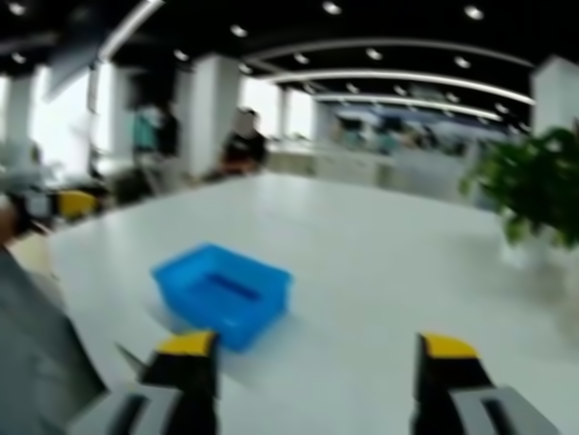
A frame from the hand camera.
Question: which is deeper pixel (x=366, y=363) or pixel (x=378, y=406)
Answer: Pixel (x=366, y=363).

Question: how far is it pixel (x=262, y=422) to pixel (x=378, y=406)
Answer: 11.1 centimetres.

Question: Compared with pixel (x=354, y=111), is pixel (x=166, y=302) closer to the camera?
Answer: Yes.

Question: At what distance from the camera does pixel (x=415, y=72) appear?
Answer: 352.8 centimetres.

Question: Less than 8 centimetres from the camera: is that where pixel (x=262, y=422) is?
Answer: No.

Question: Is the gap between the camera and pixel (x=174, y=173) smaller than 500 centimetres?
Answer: Yes.

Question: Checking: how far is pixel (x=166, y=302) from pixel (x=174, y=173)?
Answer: 236.4 centimetres.

